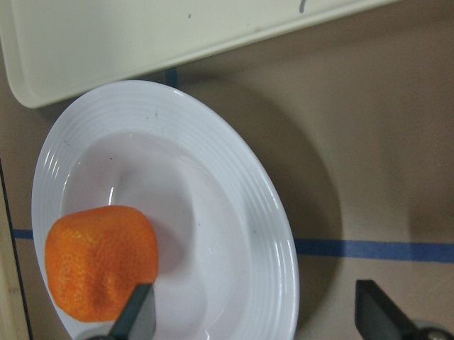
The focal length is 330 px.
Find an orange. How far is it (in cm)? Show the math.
Location: (101, 249)
Endpoints: (94, 208), (110, 319)
Apparent size = √((110 − 94)² + (319 − 208)²) = 112 px
Real size ≈ 6.9 cm
Depth = focal length × real size ÷ apparent size = 330 × 6.9 ÷ 112 = 20.3 cm
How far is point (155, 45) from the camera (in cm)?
22.3
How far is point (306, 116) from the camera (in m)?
0.184
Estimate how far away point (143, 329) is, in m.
0.127
